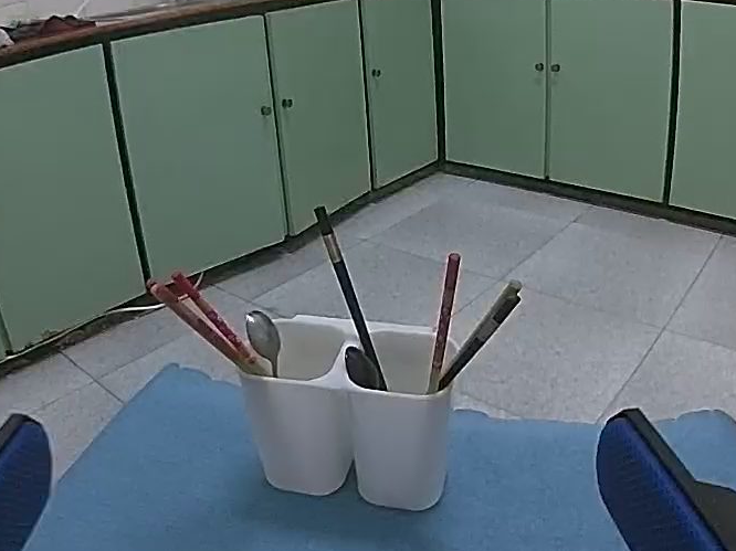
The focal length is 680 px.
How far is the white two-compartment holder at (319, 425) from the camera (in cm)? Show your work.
Physical size ≈ 14.0 cm
Edge pixels: (245, 401), (447, 421)
Size in the image = √((447 - 245)² + (421 - 401)²) = 203 px
Distance = focal length × physical size / size in the image = 680 × 14.0 / 203 = 46.9 cm
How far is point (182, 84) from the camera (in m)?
1.757
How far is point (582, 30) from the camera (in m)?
2.123
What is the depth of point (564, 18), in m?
2.154
